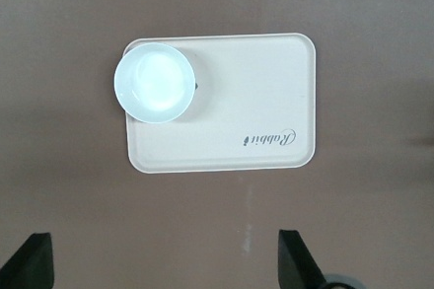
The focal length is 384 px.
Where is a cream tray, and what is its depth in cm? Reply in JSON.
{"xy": [267, 89], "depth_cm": 61.8}
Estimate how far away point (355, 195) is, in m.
0.64
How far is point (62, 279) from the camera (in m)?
0.66
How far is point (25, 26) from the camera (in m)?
0.60
